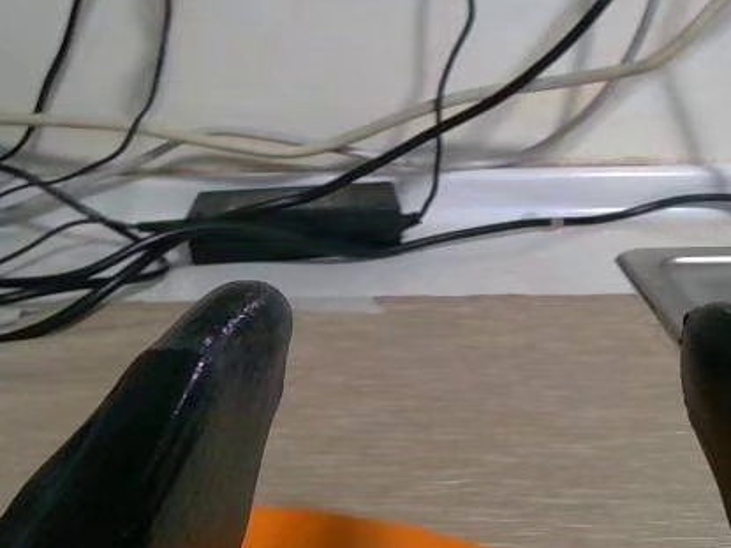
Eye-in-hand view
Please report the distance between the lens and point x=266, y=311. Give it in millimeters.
98 mm
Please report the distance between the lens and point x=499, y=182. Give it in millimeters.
492 mm
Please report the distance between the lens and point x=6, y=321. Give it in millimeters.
377 mm
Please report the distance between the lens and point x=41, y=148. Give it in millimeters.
487 mm
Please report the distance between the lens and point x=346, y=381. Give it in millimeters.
319 mm
